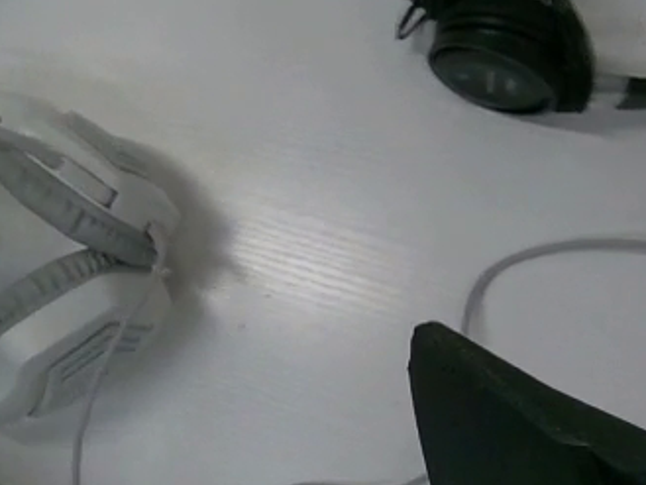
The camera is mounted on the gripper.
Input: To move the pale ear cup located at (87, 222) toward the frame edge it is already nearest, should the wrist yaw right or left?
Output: Right.
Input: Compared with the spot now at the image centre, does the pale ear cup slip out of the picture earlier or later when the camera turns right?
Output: Earlier.
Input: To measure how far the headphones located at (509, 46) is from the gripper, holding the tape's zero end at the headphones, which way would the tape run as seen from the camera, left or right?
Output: Left.
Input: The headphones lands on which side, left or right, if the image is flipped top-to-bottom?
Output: Right.
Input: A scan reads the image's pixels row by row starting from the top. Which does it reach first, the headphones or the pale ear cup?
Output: The headphones.
